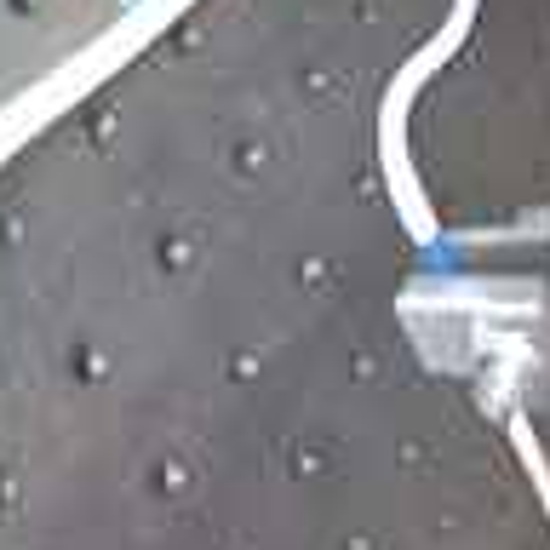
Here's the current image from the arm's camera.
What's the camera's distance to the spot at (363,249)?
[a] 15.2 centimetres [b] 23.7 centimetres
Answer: a
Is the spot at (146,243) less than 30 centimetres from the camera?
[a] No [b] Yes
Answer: b
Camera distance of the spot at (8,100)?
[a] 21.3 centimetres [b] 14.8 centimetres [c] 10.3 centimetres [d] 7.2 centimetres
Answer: c
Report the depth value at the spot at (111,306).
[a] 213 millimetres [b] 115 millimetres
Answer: b
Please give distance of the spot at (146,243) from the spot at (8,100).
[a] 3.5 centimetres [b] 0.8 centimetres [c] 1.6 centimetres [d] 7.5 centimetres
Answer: a
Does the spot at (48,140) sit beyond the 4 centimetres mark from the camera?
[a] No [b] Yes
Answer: b
